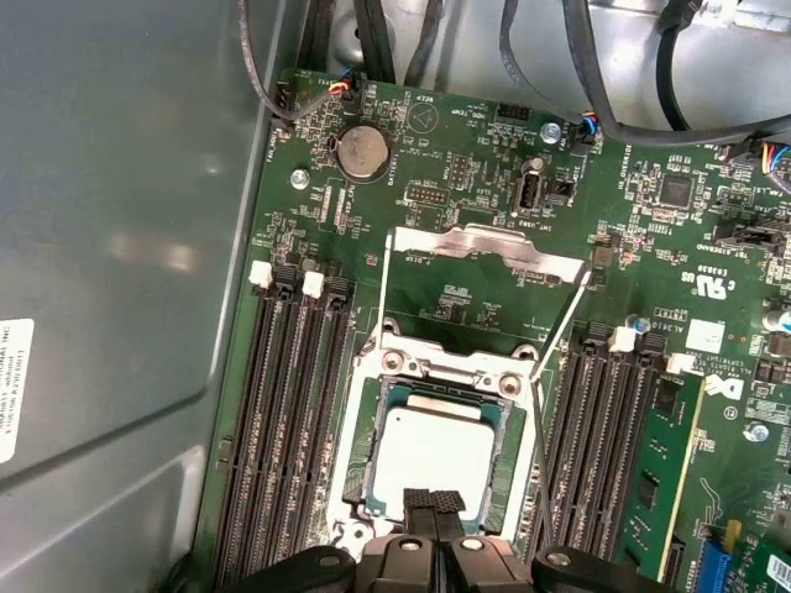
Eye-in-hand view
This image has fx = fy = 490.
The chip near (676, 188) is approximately 1.1 centimetres in width.
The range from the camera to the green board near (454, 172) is 19.3 centimetres.
